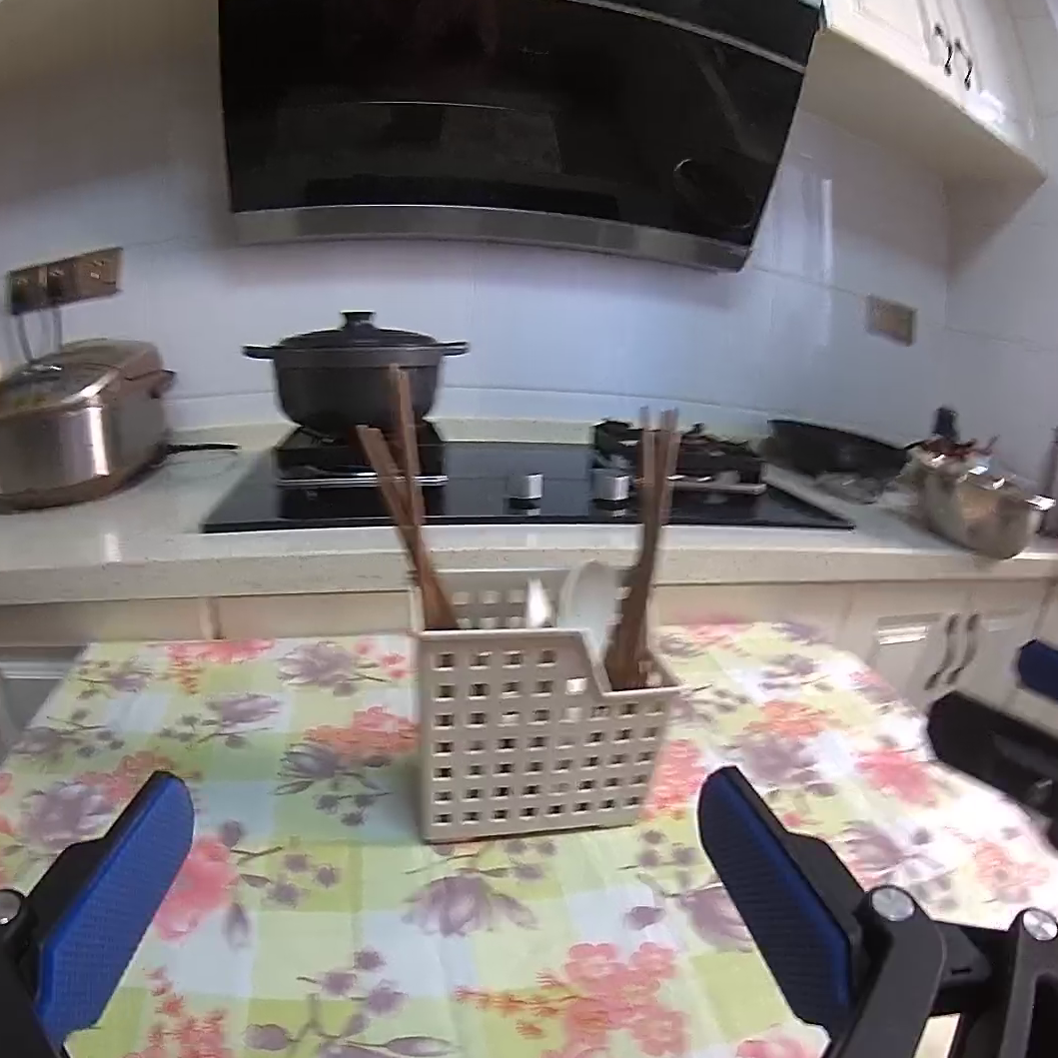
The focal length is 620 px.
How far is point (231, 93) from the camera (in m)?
0.625
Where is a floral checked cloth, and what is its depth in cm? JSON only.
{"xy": [357, 1036], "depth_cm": 23.6}
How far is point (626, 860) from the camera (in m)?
0.341
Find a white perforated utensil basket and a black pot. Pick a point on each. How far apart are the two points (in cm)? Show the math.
White perforated utensil basket: at (529, 742), depth: about 33.1 cm
Black pot: at (335, 382), depth: about 70.0 cm
Gap in the image plane: about 38.6 cm
Depth gap = 70.0 - 33.1 = 36.9 cm
Distance = sqrt(gap in the image plane^2 + depth gap^2) = sqrt(38.6^2 + 36.9^2) = 53.4 cm
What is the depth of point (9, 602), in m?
0.529
